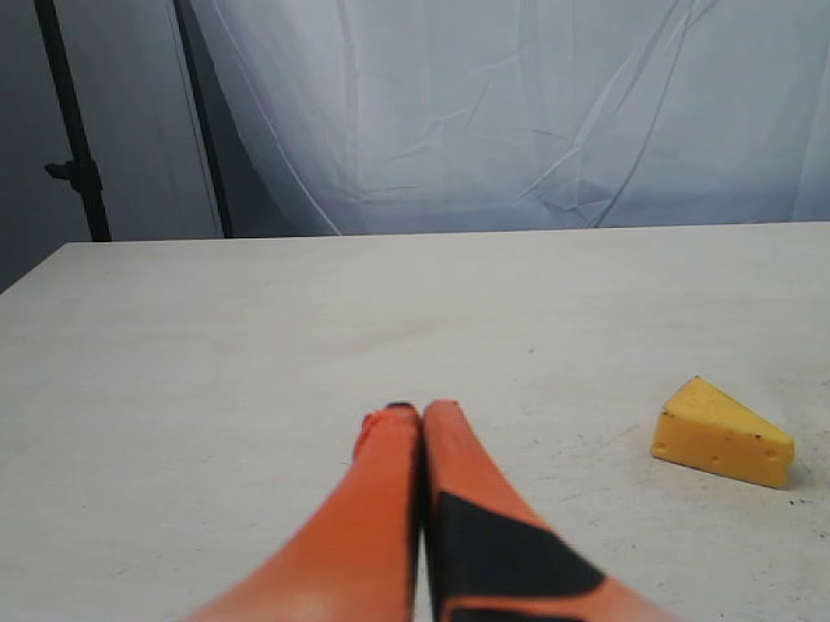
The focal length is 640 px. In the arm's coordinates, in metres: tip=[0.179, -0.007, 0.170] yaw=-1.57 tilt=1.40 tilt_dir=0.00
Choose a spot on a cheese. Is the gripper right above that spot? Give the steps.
Cheese: pixel (710, 433)
Going straight down, the gripper lands: below the image
Offset right in the image: about 0.161 m
Offset up in the image: about 0.178 m
Image right, in the arm's axes = (cos(yaw), sin(yaw)) = (cos(-1.57), sin(-1.57)) = (0.001, -1.000)
Image up, in the arm's axes = (-sin(yaw), cos(yaw)) = (1.000, 0.001)
Move = offset right * image right + offset up * image up = 0.161 * (0.001, -1.000) + 0.178 * (1.000, 0.001) = (0.178, -0.161) m
New position = tip + move = (0.179, -0.007) + (0.178, -0.161) = (0.357, -0.168) m
Length of the move = sqrt(0.178^2 + (-0.161)^2) = 0.240 m
Lined up (within 0.02 m)? 0.240 >= 0.02, so no
